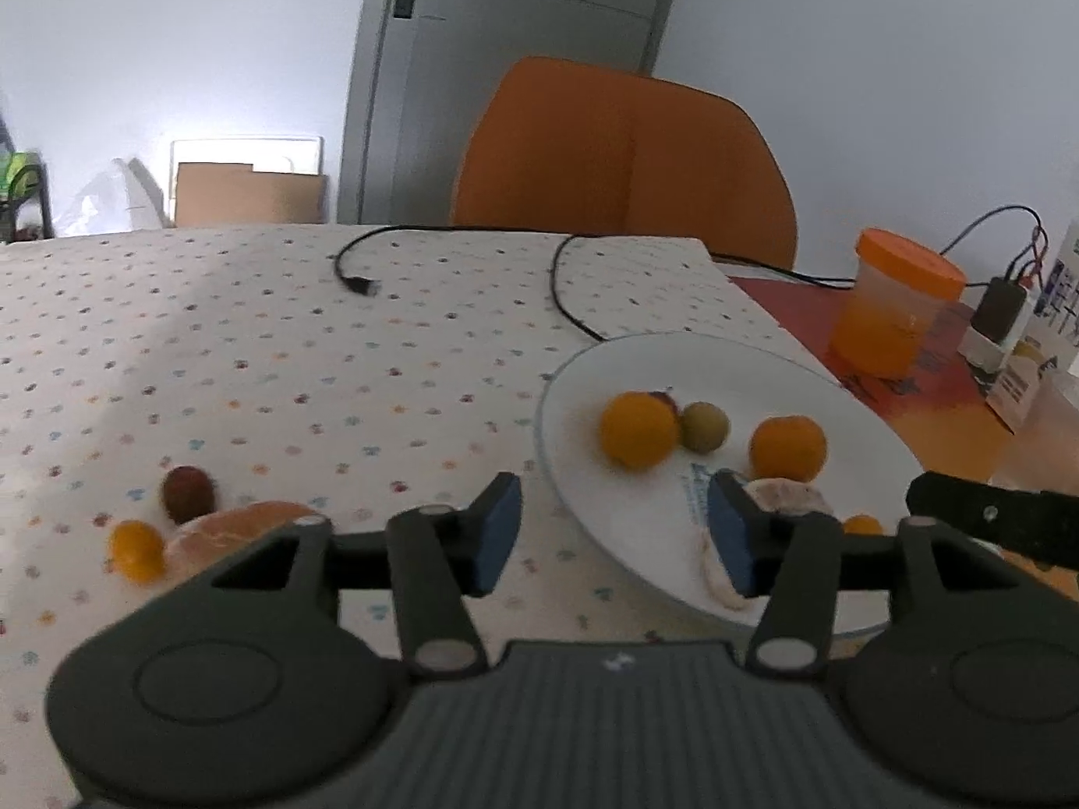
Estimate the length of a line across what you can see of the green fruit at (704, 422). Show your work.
Actual size ≈ 2.7 cm
Endpoints: (691, 450), (713, 405)
Size in the image = sqrt((713 - 691)^2 + (450 - 405)^2) = 50 px
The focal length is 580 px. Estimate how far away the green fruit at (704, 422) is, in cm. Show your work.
Distance = focal length * actual size / size in the image = 580 * 2.7 / 50 = 31.3 cm
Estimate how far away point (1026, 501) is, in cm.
13.5
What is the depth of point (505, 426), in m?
0.292
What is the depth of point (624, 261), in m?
0.516
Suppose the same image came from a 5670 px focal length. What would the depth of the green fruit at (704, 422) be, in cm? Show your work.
Distance = focal length * actual size / size in the image = 5670 * 2.7 / 50 = 306.2 cm
